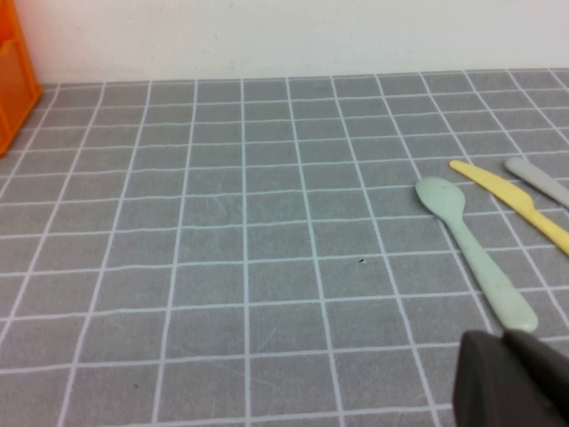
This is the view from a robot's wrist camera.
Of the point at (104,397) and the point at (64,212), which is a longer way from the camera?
point at (64,212)
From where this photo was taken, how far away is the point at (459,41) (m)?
0.590
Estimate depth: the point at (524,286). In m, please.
0.371
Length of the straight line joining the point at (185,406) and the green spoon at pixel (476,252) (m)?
0.230
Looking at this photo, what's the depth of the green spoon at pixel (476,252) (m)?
0.392
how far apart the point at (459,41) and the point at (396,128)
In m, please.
0.150
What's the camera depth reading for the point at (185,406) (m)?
0.298
